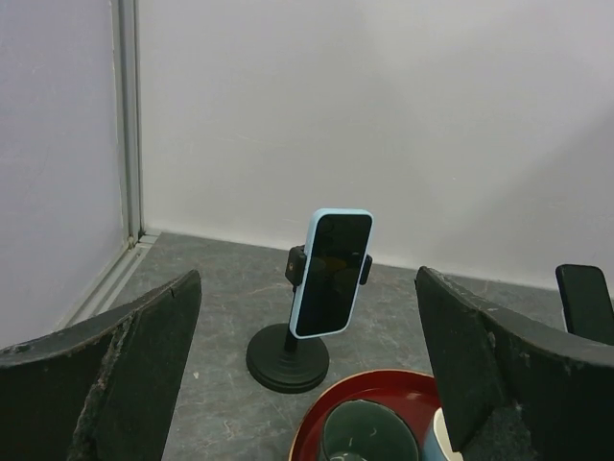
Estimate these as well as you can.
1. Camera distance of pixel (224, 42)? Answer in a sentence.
Pixel (224, 42) is at a depth of 24.1 in.
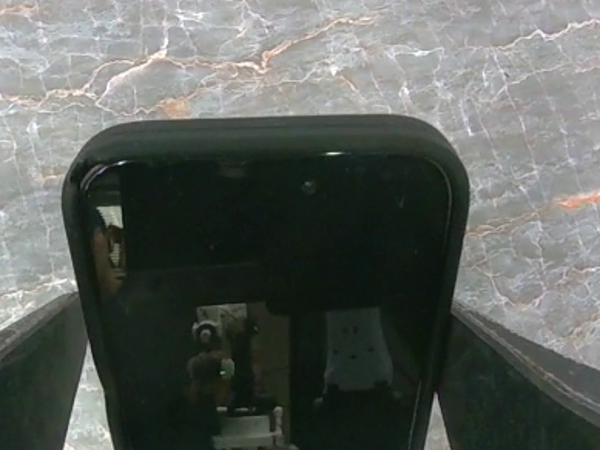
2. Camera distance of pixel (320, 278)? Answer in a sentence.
Pixel (320, 278) is at a depth of 4.6 in.
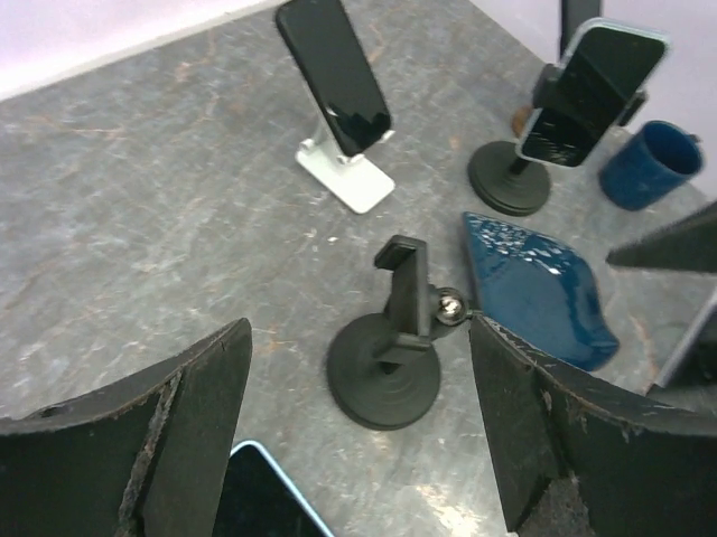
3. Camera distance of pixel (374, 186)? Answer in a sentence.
Pixel (374, 186) is at a depth of 20.3 in.
